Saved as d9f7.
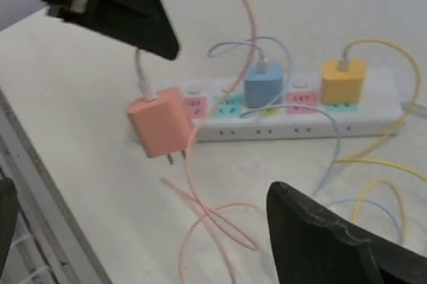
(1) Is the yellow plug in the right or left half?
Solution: Right
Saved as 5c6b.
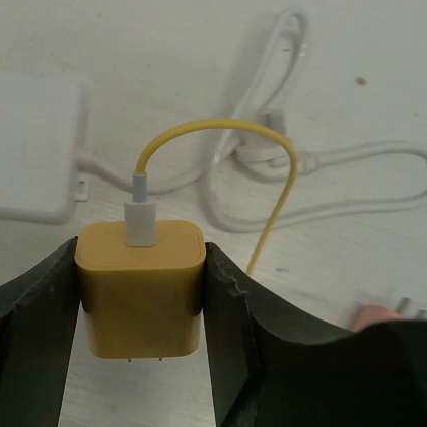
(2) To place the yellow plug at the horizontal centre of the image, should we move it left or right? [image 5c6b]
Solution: Right
